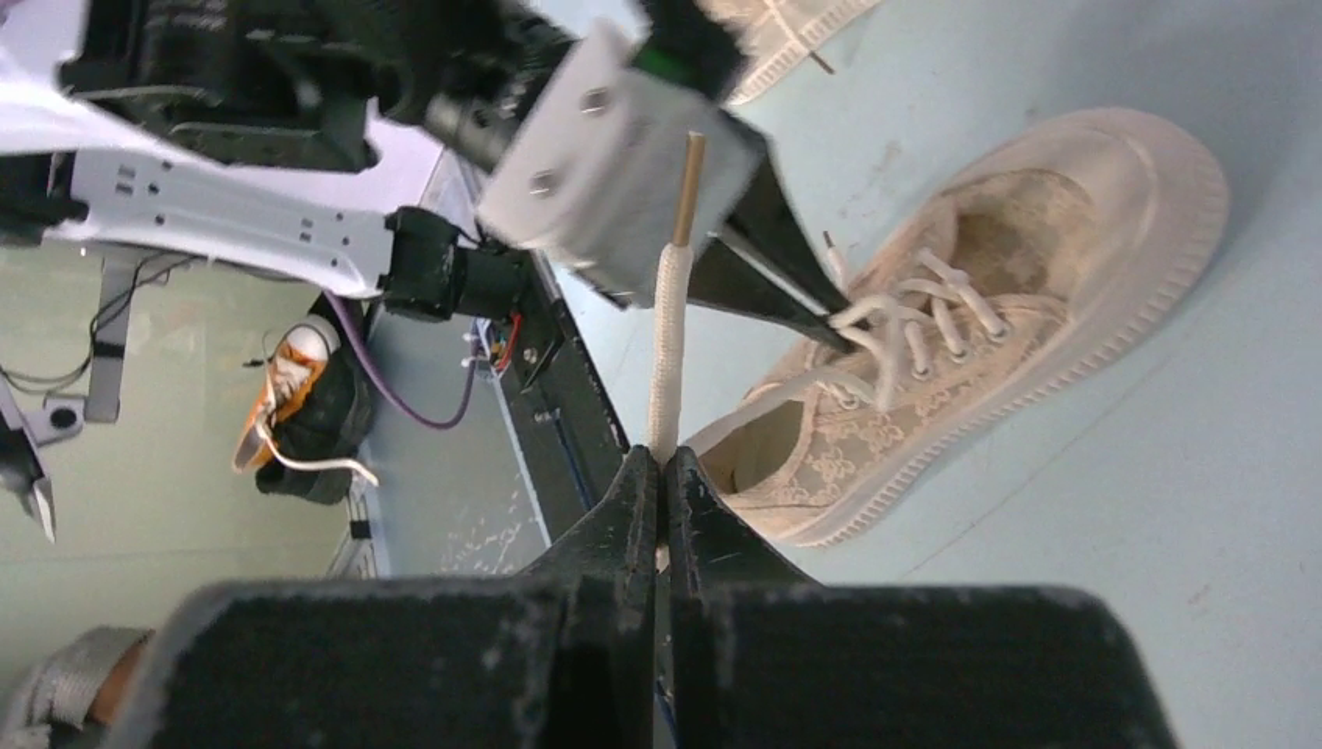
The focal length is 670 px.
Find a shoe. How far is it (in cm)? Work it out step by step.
Position in the image: (1043, 261)
Endpoints: (901, 229), (1020, 407)
Span in pixels = sqrt((1020 - 901)^2 + (407 - 229)^2) = 214 px
Real span ≈ 9.0 cm
Distance = focal length * real span / span in pixels = 670 * 9.0 / 214 = 28.2 cm
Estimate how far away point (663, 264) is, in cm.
13.0
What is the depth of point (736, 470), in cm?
32.4
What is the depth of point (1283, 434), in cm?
22.8
